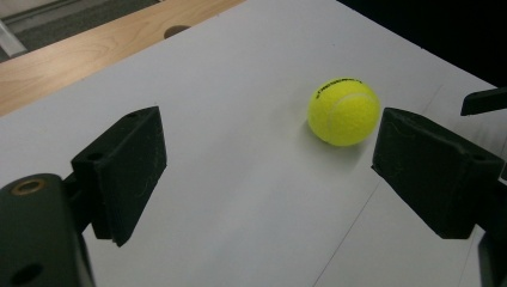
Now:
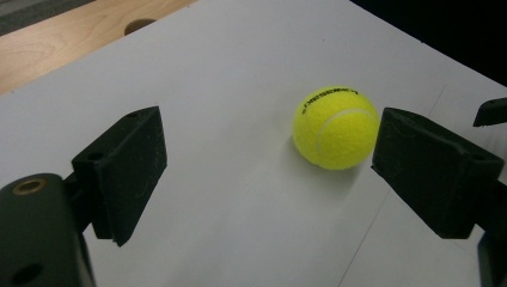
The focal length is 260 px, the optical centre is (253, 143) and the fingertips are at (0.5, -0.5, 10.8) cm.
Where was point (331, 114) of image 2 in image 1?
[340, 97]
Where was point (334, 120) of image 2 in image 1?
[342, 102]
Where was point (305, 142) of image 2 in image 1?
[318, 121]
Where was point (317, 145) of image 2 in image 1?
[328, 122]
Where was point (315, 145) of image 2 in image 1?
[326, 123]
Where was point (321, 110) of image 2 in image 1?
[331, 94]
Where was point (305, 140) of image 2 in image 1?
[318, 119]
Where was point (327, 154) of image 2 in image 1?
[336, 130]
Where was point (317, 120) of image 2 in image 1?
[328, 102]
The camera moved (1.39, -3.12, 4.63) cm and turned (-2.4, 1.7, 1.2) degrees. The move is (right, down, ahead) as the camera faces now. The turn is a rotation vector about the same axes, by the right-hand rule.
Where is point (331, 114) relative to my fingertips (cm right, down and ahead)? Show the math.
Match in image 1: (340, 97)
Lens distortion: small
Corrected for the turn = (340, 97) rotated by (2.4, -1.7, -1.2) degrees = (331, 84)
Disparity in y = 84 − 114 = -30 px
Pixels from centre = 84 − 143 = -59 px
Depth = (focal length × move down − pixels from centre × move ahead) ÷ disparity = (260 × (-3.12) − (-59) × 4.63) ÷ (-30) = (-811.2 − (-273.17)) ÷ (-30) = -538.03 ÷ (-30) = 17.9 cm
Right of the camera = (x − centre x) × depth ÷ focal length = (331 − 253) × 17.9 ÷ 260 = 5.4 cm
Down from the camera = (y − centre y) × depth ÷ focal length = (114 − 143) × 17.9 ÷ 260 = -2.0 cm
From the fingertips = (right, down, depth) − fingertips = (5.4, -2.0, 17.9) − (0.5, -0.5, 10.8) = (4.9, -1.5, 7.1) cm
Would the fingertips close on that exact spot? no
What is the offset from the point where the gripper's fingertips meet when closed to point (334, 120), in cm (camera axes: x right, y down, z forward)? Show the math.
Match in image 1: (342, 102)
Lens distortion: small
Corrected for the turn = (342, 102) rotated by (2.4, -1.7, -1.2) degrees = (333, 89)
Disparity in y = 89 − 120 = -31 px
Pixels from centre = 89 − 143 = -54 px
Depth = (focal length × move down − pixels from centre × move ahead) ÷ disparity = (260 × (-3.12) − (-54) × 4.63) ÷ (-31) = (-811.2 − (-250.02)) ÷ (-31) = -561.18 ÷ (-31) = 18.1 cm
Right of the camera = (x − centre x) × depth ÷ focal length = (334 − 253) × 18.1 ÷ 260 = 5.6 cm
Down from the camera = (y − centre y) × depth ÷ focal length = (120 − 143) × 18.1 ÷ 260 = -1.6 cm
From the fingertips = (right, down, depth) − fingertips = (5.6, -1.6, 18.1) − (0.5, -0.5, 10.8) = (5.1, -1.1, 7.3) cm
Would the fingertips close on that exact spot? no
